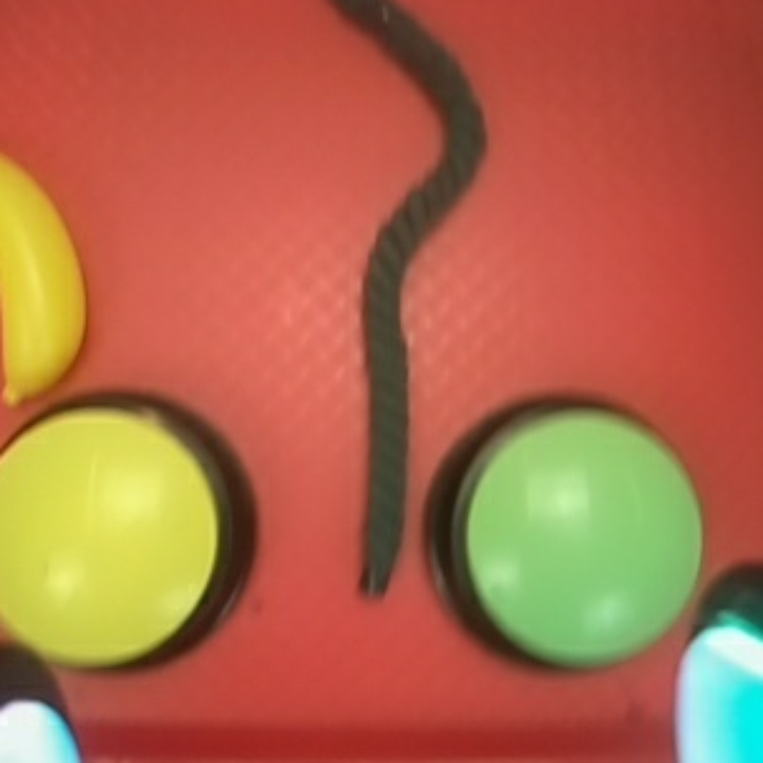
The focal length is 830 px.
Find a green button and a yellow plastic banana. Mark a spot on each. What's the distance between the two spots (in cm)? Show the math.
Green button: at (582, 537), depth ≈ 24.0 cm
Yellow plastic banana: at (26, 265), depth ≈ 25.4 cm
Offset in the image plane ≈ 18.7 cm
Depth offset = 25.4 - 24.0 = 1.4 cm
Distance = √(offset in the image plane² + depth offset²) = √(18.7² + 1.4²) = 18.8 cm
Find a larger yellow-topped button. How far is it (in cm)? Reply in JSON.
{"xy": [96, 537], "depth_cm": 23.2}
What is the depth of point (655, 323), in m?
0.28
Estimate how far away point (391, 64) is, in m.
0.29
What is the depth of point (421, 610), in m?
0.27
